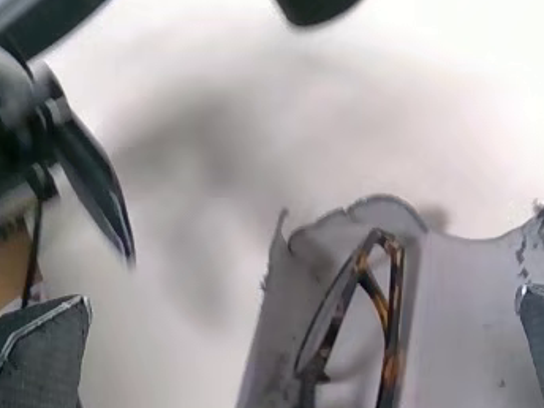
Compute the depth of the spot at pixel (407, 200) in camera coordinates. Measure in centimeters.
26.9 centimeters.

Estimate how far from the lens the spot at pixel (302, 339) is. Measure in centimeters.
23.2 centimeters.

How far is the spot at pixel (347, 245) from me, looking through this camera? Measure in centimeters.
25.0 centimeters.

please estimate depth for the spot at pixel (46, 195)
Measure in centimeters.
25.3 centimeters.

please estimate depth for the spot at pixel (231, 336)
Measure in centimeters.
26.4 centimeters.

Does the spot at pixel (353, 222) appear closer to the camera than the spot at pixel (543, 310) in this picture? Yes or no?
No.

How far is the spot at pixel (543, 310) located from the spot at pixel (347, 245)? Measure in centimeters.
15.4 centimeters.

